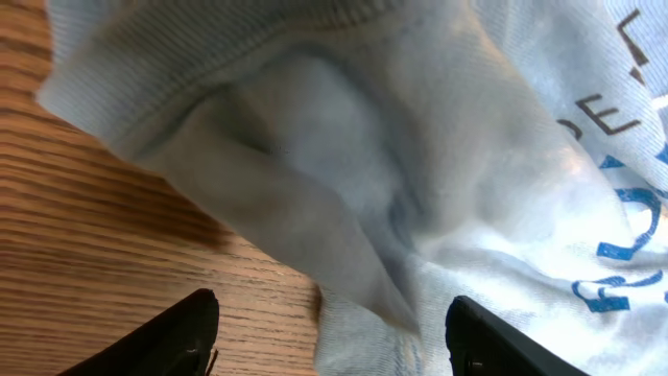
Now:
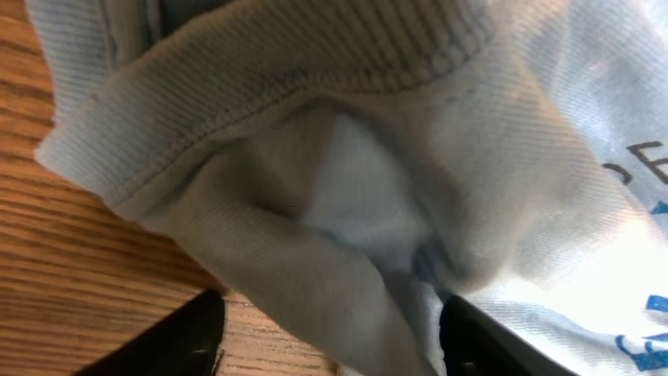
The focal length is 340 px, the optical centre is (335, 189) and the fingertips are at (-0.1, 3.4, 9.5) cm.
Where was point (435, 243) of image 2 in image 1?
[406, 189]
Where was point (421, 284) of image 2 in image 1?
[396, 232]
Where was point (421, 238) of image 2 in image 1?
[394, 186]
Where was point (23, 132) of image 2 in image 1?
[18, 86]
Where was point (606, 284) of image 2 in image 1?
[562, 229]
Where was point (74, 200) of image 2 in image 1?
[70, 154]
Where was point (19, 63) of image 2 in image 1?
[15, 19]
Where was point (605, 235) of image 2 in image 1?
[552, 175]
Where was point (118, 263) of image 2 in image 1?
[113, 216]
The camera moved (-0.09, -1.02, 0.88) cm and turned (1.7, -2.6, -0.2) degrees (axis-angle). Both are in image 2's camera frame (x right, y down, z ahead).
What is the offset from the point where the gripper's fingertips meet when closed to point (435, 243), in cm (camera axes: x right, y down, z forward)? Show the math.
In image 1: (406, 189)
Lens distortion: small
With the camera's turn undone = (406, 189) rotated by (-1.7, 2.6, 0.2) degrees = (422, 199)
Parallax in y = 199 - 243 = -44 px
Pixels from centre = 199 - 189 = 10 px
Depth = (focal length * move down - pixels from centre * move ahead) / parallax = (340 * (-1.02) - 10 * 0.88) / (-44) = (-346.8 - 8.8) / (-44) = -355.6 / (-44) = 8.1 cm
Right of the camera = (x - centre x) * depth / focal length = (435 - 335) * 8.1 / 340 = 2.4 cm
Down from the camera = (y - centre y) * depth / focal length = (243 - 189) * 8.1 / 340 = 1.3 cm
Offset = (right, down, depth) - fingertips = (2.4, 1.3, 8.1) - (-0.1, 3.4, 9.5) = (2.5, -2.1, -1.4) cm
Between the fingers? no
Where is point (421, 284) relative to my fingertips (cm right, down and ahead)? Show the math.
In image 1: (396, 232)
Lens distortion: small
With the camera's turn undone = (396, 232) rotated by (-1.7, 2.6, 0.2) degrees = (412, 243)
Parallax in y = 243 - 284 = -41 px
Pixels from centre = 243 - 189 = 54 px
Depth = (focal length * move down - pixels from centre * move ahead) / parallax = (340 * (-1.02) - 54 * 0.88) / (-41) = (-346.8 - 47.52) / (-41) = -394.32 / (-41) = 9.6 cm
Right of the camera = (x - centre x) * depth / focal length = (421 - 335) * 9.6 / 340 = 2.4 cm
Down from the camera = (y - centre y) * depth / focal length = (284 - 189) * 9.6 / 340 = 2.7 cm
Offset = (right, down, depth) - fingertips = (2.4, 2.7, 9.6) - (-0.1, 3.4, 9.5) = (2.5, -0.7, 0.1) cm
Between the fingers? maybe
